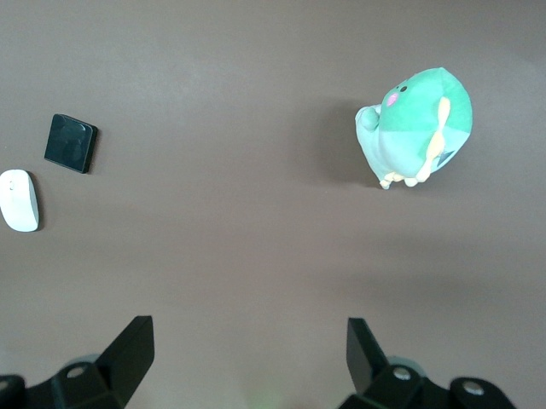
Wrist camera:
grip width for the phone at (x=70, y=143) (centimeters):
8.0
the mouse at (x=20, y=200) distance from lens (centimeters):
57.9
the phone at (x=70, y=143) distance from viewpoint (centimeters):
56.0
